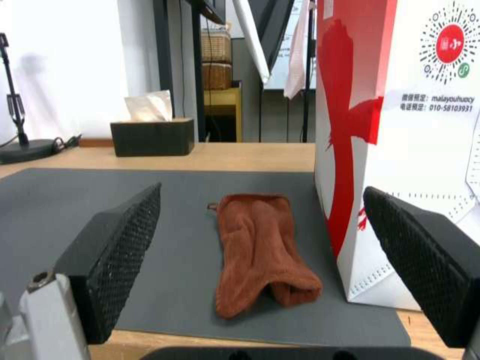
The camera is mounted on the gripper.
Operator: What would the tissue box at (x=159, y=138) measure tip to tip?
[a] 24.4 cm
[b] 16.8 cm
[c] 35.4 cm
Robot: a
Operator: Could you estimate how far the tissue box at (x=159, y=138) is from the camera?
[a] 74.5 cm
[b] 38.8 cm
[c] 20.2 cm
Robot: a
